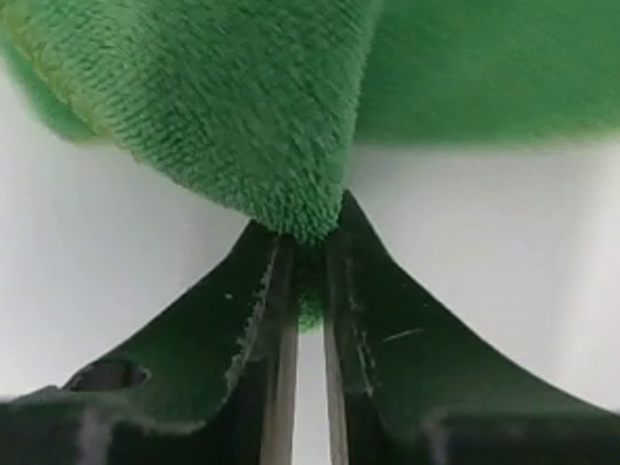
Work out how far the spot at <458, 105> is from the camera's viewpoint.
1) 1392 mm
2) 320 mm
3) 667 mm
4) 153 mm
4)
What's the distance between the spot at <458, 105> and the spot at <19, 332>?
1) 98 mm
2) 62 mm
1)
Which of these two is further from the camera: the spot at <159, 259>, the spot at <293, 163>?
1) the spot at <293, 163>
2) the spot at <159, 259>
2)
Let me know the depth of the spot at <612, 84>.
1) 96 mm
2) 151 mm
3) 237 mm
2)
